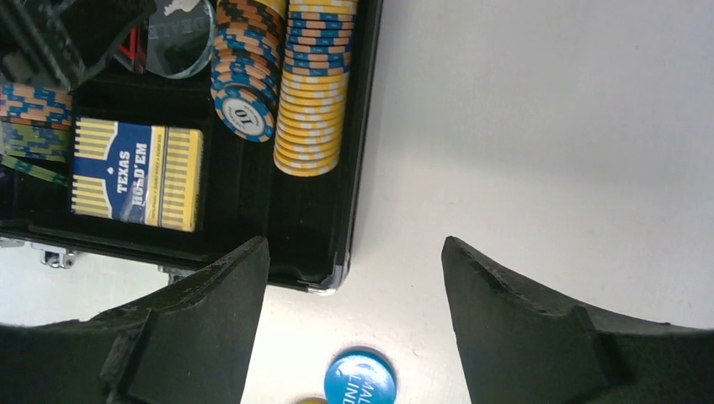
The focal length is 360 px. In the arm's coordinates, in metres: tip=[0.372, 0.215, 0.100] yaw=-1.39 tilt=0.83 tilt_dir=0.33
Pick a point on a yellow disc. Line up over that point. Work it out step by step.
Yellow disc: at (298, 79)
Spot straight below the gripper: (379, 217)
Gap right in the picture ≈ -0.041 m
Gap up in the picture ≈ 0.081 m
Picture right, in the arm's axes = (cos(yaw), sin(yaw)) = (cos(-1.39), sin(-1.39)) = (0.180, -0.984)
Picture up, in the arm's axes = (-sin(yaw), cos(yaw)) = (0.984, 0.180)
Move = gap right × picture right + gap up × picture up = -0.041 × (0.180, -0.984) + 0.081 × (0.984, 0.180) = (0.072, 0.055) m
Target = tip + move = (0.372, 0.215) + (0.072, 0.055) = (0.444, 0.270) m
Distance to move = √(0.072² + 0.055²) = 0.091 m
Lined up before moving (within 0.02 m)? 0.091 ≥ 0.02, so no
